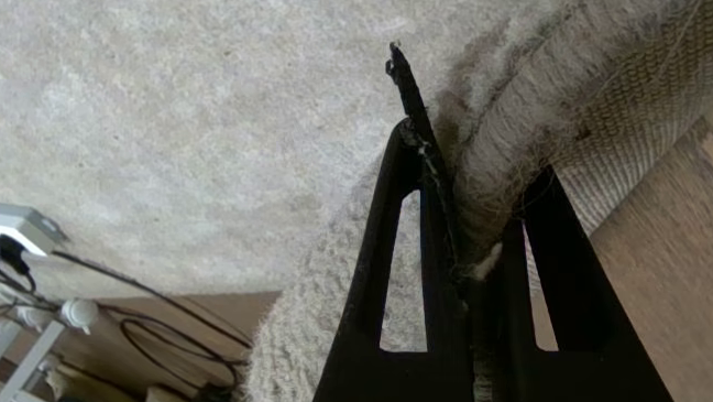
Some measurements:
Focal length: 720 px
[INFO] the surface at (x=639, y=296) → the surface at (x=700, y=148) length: 15.9cm
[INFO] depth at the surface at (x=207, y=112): 50.0cm
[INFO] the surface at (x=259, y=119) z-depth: 48.0cm
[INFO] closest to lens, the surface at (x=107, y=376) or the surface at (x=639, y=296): The surface at (x=639, y=296)
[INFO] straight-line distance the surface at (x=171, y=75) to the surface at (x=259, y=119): 6.4cm
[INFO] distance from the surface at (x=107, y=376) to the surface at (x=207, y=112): 127.3cm
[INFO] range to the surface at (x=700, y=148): 33.7cm
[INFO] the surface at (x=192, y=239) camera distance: 71.7cm
